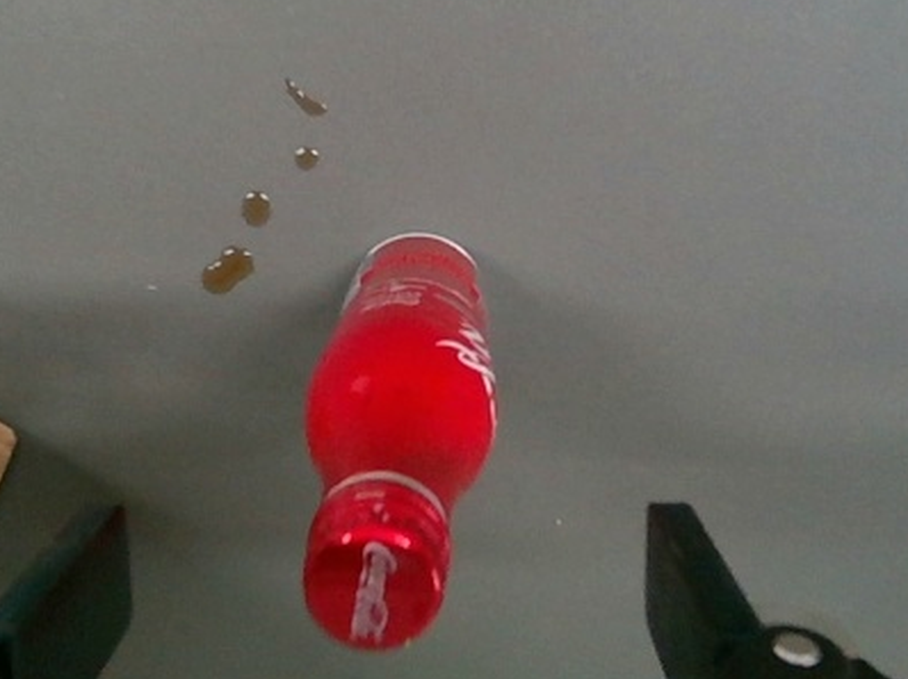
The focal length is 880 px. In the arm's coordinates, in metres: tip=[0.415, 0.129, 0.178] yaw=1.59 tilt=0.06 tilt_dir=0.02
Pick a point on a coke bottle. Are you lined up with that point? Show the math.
Coke bottle: at (400, 406)
Spot straight below the gripper: (384, 472)
Error right in the image ≈ 0.002 m
Error up in the image ≈ -0.002 m
Image right, in the arm's axes = (cos(yaw), sin(yaw)) = (cos(1.59), sin(1.59)) = (-0.019, 1.000)
Image up, in the arm's axes = (-sin(yaw), cos(yaw)) = (-1.000, -0.019)
Move = error right * image right + error up * image up = 0.002 * (-0.019, 1.000) + (-0.002) * (-1.000, -0.019) = (0.002, 0.002) m
Goal = tip + move = (0.415, 0.129) + (0.002, 0.002) = (0.417, 0.131) m
Distance to move = sqrt(0.002^2 + 0.002^2) = 0.003 m
Lined up (within 0.02 m)? 0.003 < 0.02, so yes
